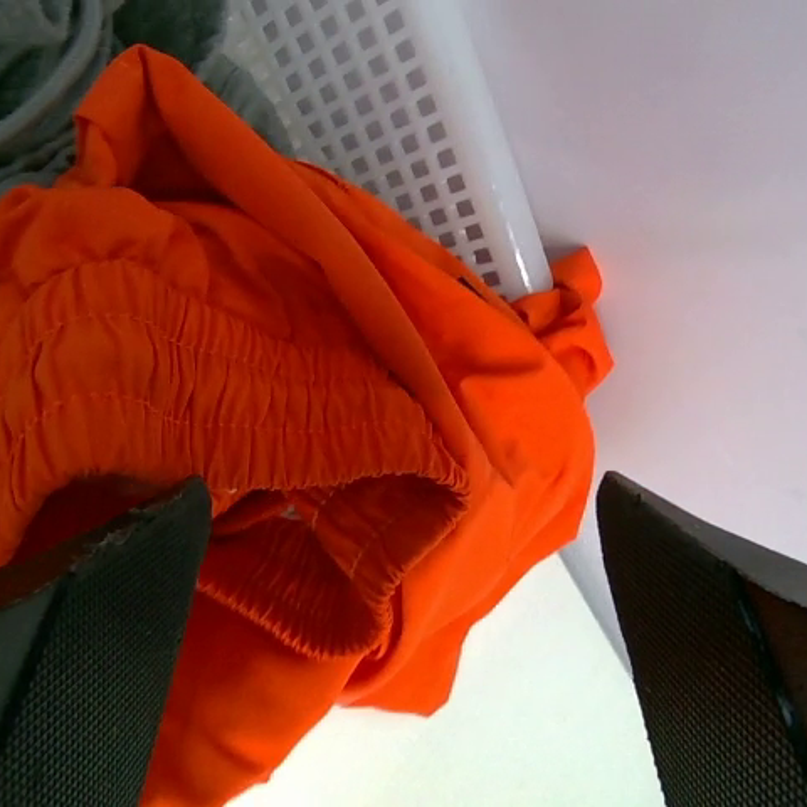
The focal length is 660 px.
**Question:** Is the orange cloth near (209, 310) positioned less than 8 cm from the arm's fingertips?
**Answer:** Yes

